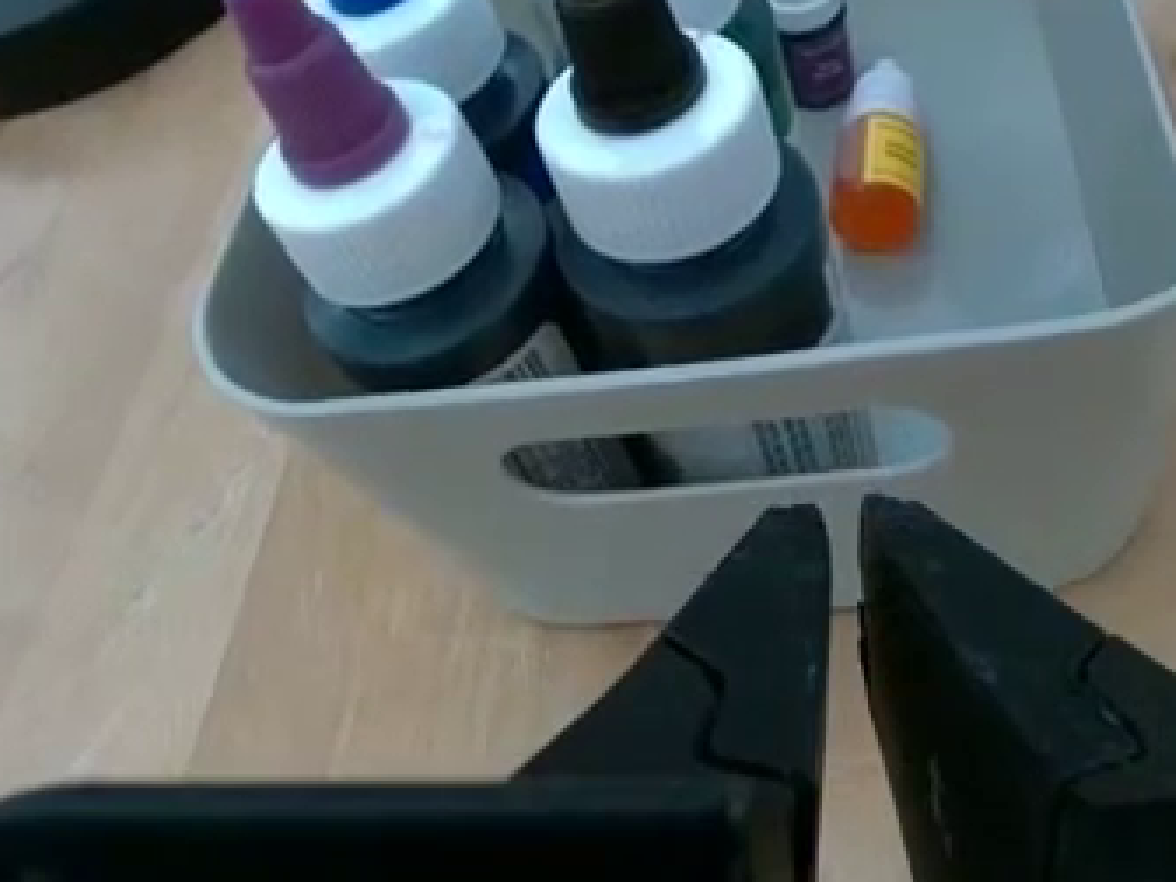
In the photo, is the grey bin seen at (1104, 208) further right or further left than the small orange bottle?
[A] left
[B] right
-> B
From what you can see, is the small orange bottle too wide to fit between fingers opened to 1.4 inches?
[A] No
[B] Yes
-> A
